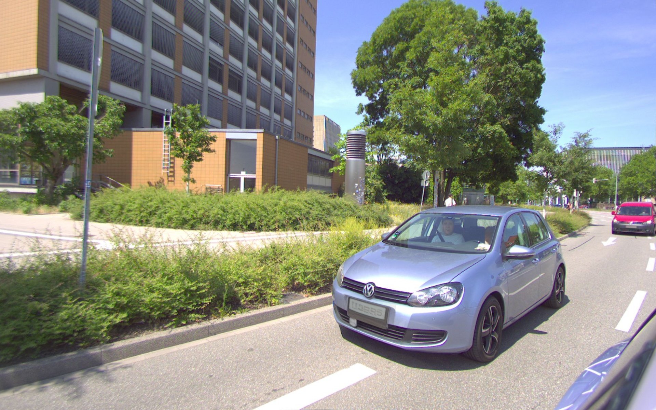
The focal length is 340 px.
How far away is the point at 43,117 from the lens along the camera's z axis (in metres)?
18.6

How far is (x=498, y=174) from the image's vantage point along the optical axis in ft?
112

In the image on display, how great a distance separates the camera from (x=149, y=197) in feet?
45.7

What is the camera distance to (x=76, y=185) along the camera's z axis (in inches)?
934

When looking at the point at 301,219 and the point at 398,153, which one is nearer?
the point at 398,153

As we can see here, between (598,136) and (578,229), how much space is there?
9.85 metres

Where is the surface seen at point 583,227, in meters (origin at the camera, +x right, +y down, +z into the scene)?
(15.98, 1.57, 20.84)

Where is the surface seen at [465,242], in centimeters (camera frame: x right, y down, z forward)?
(214, 60, 510)

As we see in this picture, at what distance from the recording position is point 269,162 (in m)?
21.1

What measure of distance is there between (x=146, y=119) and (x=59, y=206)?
1163 centimetres

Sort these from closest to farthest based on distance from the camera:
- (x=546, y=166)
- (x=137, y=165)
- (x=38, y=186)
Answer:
(x=546, y=166) → (x=38, y=186) → (x=137, y=165)

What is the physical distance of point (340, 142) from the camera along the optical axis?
19.8m

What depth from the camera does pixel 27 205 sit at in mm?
16428

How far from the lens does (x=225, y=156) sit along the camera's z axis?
830 inches

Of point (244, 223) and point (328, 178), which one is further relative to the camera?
point (328, 178)

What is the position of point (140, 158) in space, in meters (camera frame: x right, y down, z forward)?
(-12.10, -2.69, 22.41)

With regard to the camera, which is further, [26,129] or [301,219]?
[26,129]

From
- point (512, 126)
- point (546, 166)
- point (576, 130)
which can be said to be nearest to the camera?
point (546, 166)

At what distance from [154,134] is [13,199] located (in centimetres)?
796

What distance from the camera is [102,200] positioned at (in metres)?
14.4

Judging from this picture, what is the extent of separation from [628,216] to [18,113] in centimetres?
3267

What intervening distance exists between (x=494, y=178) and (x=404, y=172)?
9412 millimetres

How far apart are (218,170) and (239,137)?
2.41 metres
